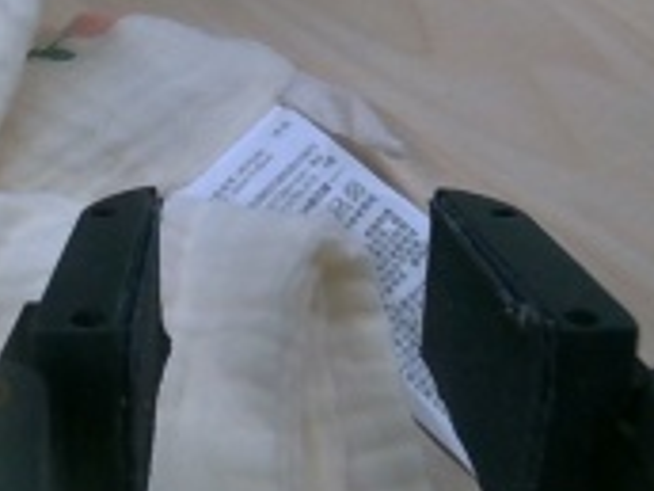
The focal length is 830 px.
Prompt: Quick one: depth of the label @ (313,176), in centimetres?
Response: 16 centimetres from the camera.

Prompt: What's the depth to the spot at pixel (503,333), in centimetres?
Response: Roughly 8 centimetres.

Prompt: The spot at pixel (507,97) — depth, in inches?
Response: 7 inches.

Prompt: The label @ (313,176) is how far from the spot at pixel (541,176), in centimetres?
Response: It comes to 4 centimetres.

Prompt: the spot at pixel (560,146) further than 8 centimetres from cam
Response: yes

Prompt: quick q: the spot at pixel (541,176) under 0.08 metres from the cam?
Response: no

